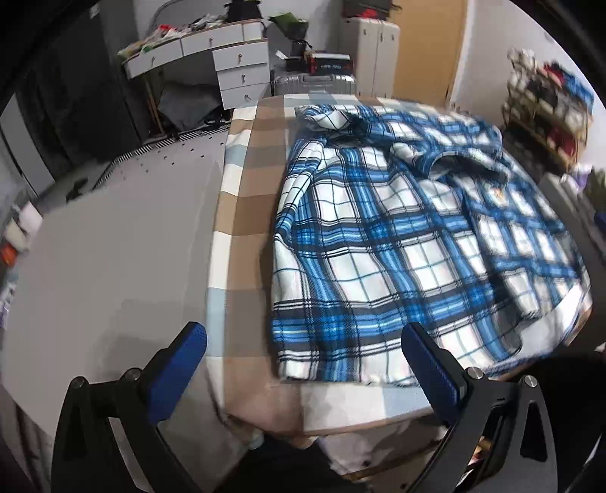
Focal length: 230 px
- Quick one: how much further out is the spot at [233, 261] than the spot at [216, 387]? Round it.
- Close to 6 cm.
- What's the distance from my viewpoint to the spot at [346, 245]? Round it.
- The depth is 21 cm.
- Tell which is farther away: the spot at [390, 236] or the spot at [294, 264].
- I think the spot at [390, 236].
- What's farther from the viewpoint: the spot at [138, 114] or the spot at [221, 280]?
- That would be the spot at [138, 114].
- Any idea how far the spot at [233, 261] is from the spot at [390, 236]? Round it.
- It's about 15 cm.
